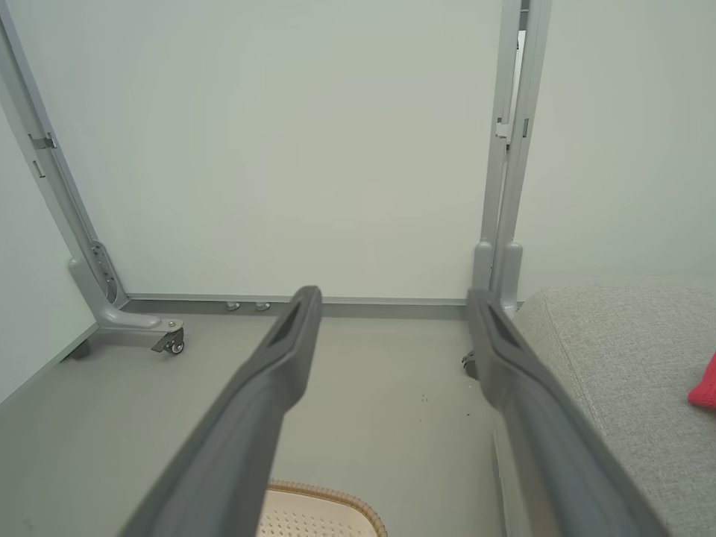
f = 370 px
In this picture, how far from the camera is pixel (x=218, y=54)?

about 0.704 m

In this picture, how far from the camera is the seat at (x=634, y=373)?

about 0.313 m

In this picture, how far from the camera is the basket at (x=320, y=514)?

about 0.451 m

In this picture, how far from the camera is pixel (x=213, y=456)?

about 0.062 m

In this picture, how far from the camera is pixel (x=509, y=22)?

about 0.614 m

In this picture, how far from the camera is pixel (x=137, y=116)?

about 0.783 m

